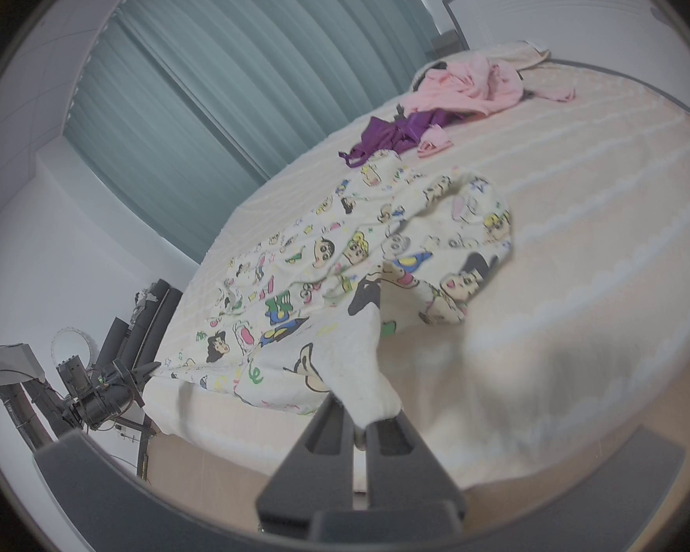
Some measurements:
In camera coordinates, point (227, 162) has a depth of 141.8 cm.
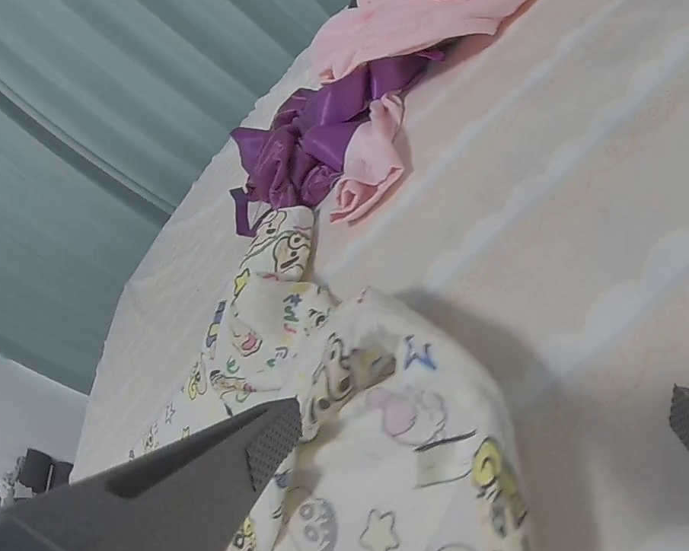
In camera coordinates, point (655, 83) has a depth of 12.9 cm.
